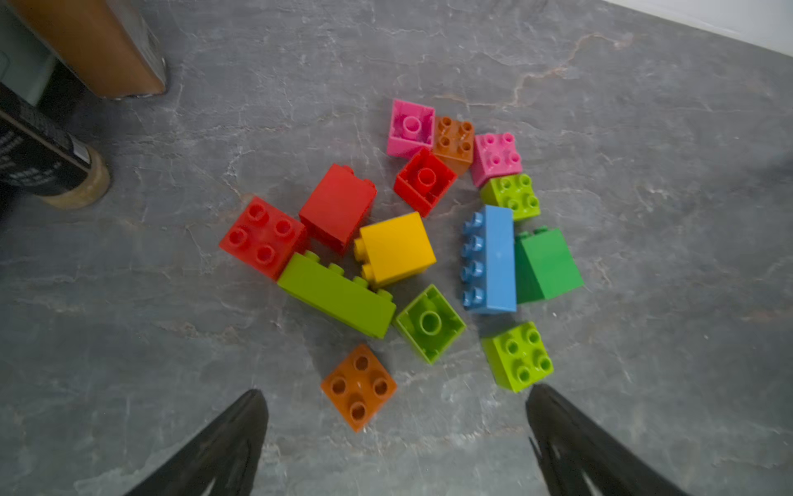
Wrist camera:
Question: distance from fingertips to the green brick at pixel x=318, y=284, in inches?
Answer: It's 3.0 inches.

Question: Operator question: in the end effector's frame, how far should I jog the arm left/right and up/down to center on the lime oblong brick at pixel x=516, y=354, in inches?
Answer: Move the gripper 2.9 inches to the right and 1.6 inches down.

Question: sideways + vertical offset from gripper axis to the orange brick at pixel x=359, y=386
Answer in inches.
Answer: To center the orange brick at pixel x=359, y=386 on the tool axis, the gripper moves 0.7 inches to the left and 1.7 inches down.

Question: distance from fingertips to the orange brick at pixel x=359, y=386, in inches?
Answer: It's 2.5 inches.

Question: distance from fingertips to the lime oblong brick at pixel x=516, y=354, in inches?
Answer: It's 4.1 inches.

